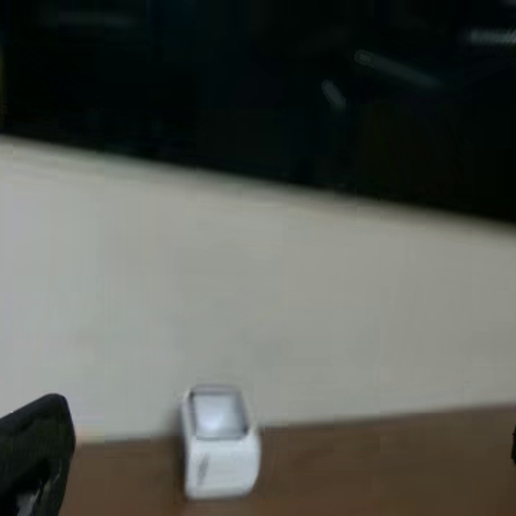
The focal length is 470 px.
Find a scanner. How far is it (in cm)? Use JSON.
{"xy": [220, 443], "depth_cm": 55.5}
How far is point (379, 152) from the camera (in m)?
0.860
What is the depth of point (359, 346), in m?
0.804
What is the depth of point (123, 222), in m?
0.594
